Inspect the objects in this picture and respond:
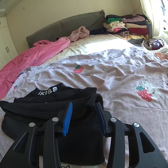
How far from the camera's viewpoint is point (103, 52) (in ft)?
1.552

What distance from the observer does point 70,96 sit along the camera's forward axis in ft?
0.800

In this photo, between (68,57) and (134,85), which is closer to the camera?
(134,85)

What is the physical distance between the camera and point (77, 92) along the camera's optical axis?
0.805 ft

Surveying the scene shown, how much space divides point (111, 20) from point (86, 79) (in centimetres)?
156.6

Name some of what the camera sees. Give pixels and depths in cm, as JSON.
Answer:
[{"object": "grey headboard", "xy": [65, 28], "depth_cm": 151.6}]

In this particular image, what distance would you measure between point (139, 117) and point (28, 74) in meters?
0.793

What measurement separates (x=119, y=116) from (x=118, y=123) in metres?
0.118

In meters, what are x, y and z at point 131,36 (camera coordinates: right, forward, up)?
(0.867, 1.068, 0.863)

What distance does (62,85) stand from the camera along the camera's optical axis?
0.298 meters

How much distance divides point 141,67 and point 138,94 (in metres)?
0.140

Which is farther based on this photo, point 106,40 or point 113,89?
point 106,40

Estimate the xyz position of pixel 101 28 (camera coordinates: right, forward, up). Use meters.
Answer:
(0.408, 1.481, 1.306)

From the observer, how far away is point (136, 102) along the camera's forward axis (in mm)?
177

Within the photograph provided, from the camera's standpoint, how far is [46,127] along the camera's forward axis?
60 millimetres

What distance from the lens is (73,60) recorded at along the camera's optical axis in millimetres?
493

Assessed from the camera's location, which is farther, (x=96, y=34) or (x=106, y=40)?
(x=96, y=34)

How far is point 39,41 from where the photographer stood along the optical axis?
1.133 m
